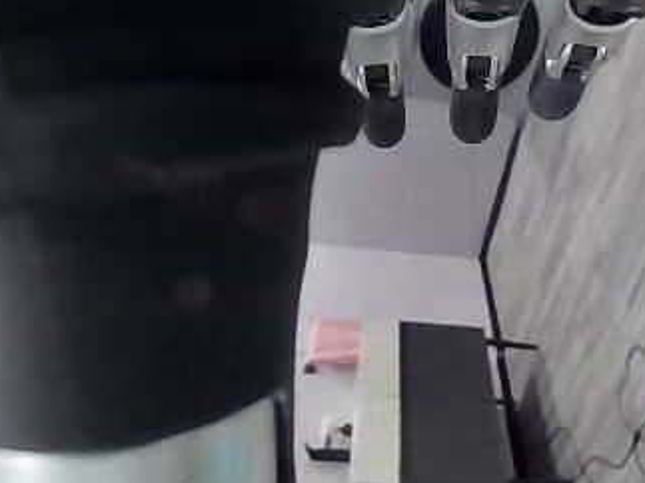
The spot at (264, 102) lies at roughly 6 cm from the camera.
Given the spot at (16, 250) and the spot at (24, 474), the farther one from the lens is the spot at (24, 474).
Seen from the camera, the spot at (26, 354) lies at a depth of 6 cm.
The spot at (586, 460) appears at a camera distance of 184 cm.
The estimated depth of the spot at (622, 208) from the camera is 179 cm.
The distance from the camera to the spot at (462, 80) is 18 cm.
